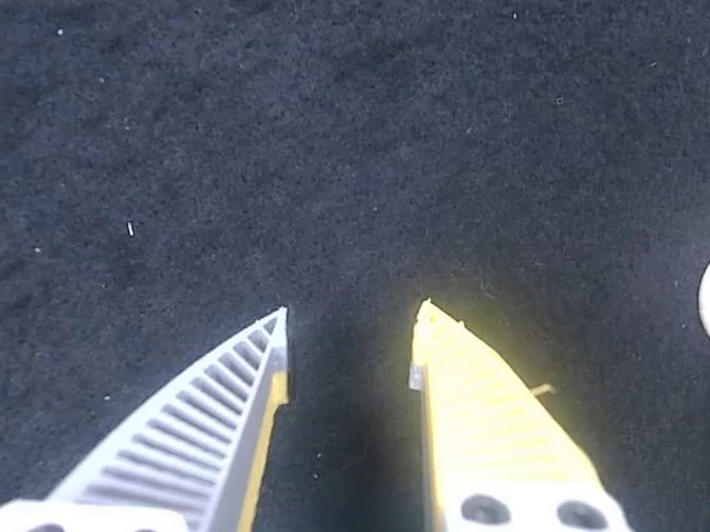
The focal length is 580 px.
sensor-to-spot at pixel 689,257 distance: 184 mm
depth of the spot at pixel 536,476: 86 mm
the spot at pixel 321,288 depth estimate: 157 mm
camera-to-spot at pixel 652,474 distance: 176 mm
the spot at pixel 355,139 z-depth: 162 mm
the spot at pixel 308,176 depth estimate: 159 mm
